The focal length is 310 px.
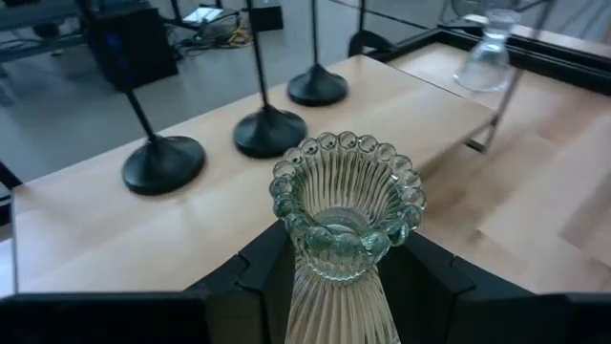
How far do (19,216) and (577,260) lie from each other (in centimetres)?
42.3

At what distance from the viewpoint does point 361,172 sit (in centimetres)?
10.2

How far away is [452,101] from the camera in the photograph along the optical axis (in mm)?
331

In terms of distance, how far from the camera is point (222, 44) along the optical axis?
282.2cm

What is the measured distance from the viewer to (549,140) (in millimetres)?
346

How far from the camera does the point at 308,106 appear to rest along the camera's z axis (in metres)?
0.33

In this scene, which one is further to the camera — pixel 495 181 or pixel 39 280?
pixel 495 181

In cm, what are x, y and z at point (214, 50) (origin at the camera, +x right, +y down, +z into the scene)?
(-83.5, -111.3, 273.5)

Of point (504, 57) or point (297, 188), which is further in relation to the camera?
point (504, 57)

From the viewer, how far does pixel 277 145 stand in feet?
0.87

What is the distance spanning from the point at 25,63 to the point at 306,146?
3631mm

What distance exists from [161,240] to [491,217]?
0.27 metres

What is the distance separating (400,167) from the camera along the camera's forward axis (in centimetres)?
9.2

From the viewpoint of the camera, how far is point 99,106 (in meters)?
2.09

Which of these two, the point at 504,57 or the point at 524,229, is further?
the point at 504,57

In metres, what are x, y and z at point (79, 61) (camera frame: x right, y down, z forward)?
(-1.956, -0.973, 2.614)

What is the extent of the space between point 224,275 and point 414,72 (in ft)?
1.61

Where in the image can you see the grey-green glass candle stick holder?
(346, 215)
